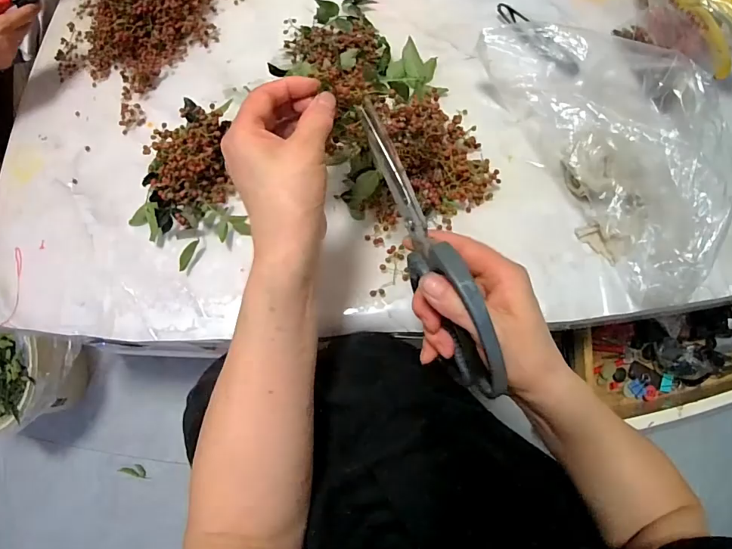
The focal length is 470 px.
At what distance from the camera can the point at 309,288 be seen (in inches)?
11.83

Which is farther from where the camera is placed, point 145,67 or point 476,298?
point 145,67

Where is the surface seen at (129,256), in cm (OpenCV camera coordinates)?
(-24.8, -1.5, 44.7)

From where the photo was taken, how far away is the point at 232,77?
501mm

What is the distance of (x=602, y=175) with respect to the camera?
449 millimetres

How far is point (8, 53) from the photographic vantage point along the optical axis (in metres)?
0.377

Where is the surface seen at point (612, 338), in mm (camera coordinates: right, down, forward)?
(415, 114, 701)

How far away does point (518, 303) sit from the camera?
29.2 centimetres

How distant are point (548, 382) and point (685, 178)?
0.268m

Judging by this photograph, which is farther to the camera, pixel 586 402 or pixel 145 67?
pixel 145 67

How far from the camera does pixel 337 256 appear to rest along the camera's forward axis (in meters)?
0.454

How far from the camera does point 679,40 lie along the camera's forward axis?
1.510 ft

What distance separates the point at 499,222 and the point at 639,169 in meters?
0.181

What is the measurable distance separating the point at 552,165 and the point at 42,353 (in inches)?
31.13

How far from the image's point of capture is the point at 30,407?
1.938 feet

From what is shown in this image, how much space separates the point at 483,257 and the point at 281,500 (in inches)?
8.42

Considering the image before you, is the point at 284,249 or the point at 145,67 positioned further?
the point at 145,67

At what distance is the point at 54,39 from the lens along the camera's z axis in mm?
503

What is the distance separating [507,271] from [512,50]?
0.258 meters

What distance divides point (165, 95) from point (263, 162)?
31.6 centimetres

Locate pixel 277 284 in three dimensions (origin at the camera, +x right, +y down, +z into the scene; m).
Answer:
(-0.054, 0.006, 0.278)
